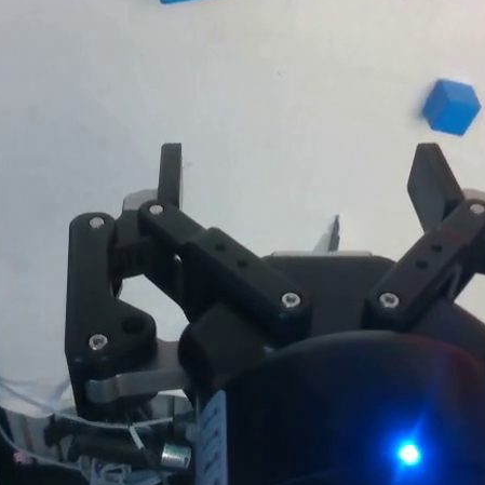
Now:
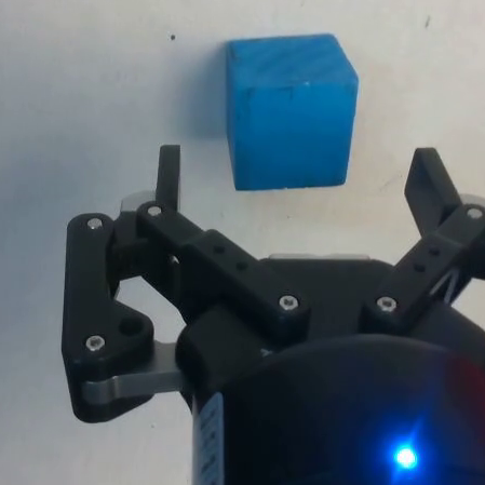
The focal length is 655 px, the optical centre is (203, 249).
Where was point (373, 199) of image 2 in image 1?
[281, 14]
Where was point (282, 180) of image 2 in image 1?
out of view
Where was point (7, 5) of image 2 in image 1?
out of view
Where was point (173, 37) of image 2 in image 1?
out of view
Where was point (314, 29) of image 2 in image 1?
out of view
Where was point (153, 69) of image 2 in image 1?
out of view
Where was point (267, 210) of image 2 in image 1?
[204, 30]
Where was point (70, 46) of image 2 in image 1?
out of view
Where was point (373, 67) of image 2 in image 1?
out of view
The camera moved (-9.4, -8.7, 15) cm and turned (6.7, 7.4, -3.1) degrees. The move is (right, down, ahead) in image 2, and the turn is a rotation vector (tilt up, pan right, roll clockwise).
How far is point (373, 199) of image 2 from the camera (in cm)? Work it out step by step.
Match in image 1: (281, 14)
Lens distortion: small
Corrected for the turn = (281, 14) rotated by (-6.7, -7.4, 3.1) degrees = (205, 101)
Shift in x = 205 - 373 = -168 px
Pixels from centre = 205 - 203 = 2 px
Depth = (focal length · move right - pixels from centre · move ahead) / shift = (655 · (-9.4) - 2 · 15) / (-168) = (-6157 - 30) / (-168) = -6187 / (-168) = 36.8 cm
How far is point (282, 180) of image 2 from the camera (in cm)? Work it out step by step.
Match in image 1: out of view, so can't triangulate
Estimated depth ≈ 29.6 cm
